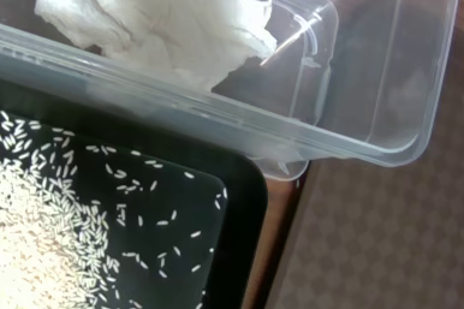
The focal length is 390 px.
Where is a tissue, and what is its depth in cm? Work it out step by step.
Position in the image: (180, 27)
Endpoints: (65, 34), (271, 34)
Size in the image = 271 - 65 = 206 px
Actual size: about 12.9 cm
Depth = focal length * actual size / size in the image = 390 * 12.9 / 206 = 24.4 cm
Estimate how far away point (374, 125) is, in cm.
20.9
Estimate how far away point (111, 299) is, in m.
0.25
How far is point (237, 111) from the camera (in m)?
0.17
